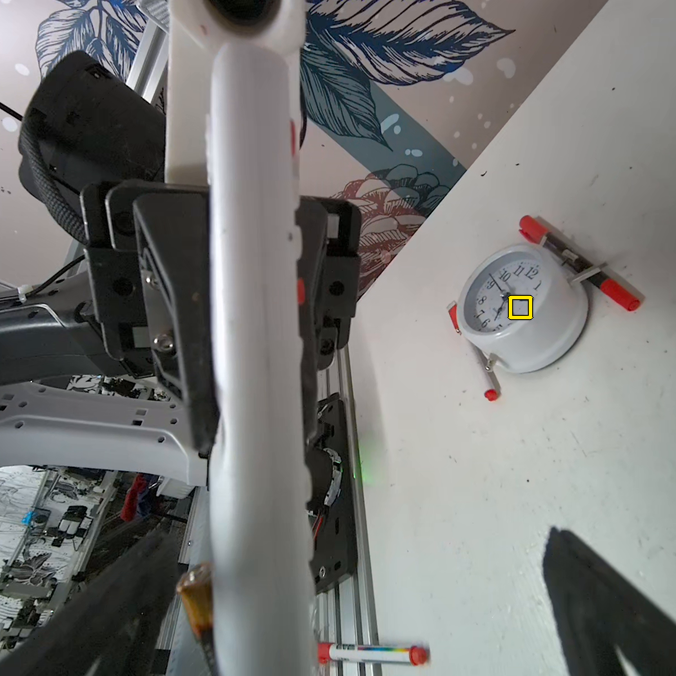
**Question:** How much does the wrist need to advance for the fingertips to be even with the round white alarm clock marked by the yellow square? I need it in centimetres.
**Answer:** 18.6 cm from the fingertips.

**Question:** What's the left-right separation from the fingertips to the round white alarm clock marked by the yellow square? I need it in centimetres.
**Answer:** 11.7 cm right, roughly.

